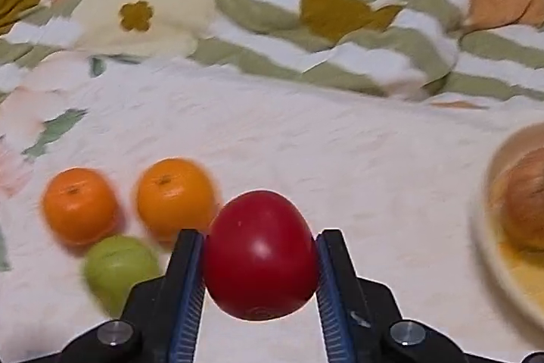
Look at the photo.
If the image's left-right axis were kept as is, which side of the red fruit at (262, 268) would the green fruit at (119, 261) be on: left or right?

left

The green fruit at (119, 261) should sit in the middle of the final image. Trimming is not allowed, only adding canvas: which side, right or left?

left

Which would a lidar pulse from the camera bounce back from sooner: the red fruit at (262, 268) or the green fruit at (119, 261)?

the red fruit

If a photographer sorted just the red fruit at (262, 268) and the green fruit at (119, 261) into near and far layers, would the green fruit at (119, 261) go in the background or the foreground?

the background

